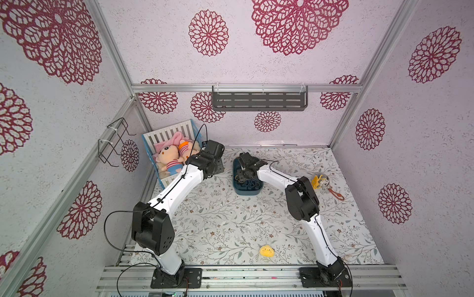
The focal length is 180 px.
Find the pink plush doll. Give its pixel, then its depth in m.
(166, 153), 0.985 m
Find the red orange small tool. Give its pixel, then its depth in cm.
(337, 195), 100.8 cm
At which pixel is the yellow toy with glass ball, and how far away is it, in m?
(319, 181), 0.989 m
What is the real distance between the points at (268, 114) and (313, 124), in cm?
30.6
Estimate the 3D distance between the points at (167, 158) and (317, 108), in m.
0.909
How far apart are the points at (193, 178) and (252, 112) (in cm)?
69.7
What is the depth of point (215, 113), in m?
1.104
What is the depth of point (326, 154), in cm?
120.9
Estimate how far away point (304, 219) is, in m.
0.628
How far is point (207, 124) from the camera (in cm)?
114.4
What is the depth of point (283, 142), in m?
1.288
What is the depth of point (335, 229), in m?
0.891
